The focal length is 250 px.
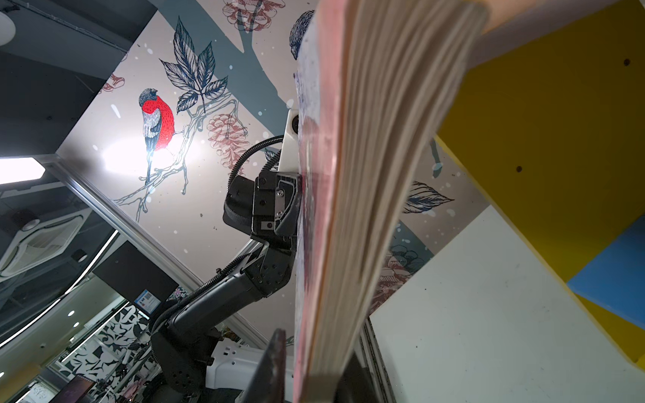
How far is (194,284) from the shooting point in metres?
0.751

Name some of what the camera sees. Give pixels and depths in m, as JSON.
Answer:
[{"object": "book", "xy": [370, 167], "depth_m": 0.062}]

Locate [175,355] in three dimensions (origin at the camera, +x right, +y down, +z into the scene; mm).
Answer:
(-240, 234, 406)

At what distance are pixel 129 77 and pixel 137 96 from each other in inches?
1.84

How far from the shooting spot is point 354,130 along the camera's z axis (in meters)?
0.061

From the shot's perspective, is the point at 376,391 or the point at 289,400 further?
the point at 376,391

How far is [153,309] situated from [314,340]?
3.312ft

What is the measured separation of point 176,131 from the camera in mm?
681

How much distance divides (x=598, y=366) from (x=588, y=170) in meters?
0.245

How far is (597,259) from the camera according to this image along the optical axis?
0.283m

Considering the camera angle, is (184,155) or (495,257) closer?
(495,257)

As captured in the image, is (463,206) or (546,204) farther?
(463,206)

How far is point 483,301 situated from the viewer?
513 millimetres

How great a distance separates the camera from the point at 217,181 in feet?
2.350

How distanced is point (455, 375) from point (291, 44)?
757 mm

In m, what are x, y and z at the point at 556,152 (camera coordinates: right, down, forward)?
(0.227, -0.045, 0.262)

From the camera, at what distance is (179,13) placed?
61.9 cm

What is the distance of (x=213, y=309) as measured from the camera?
0.404 meters
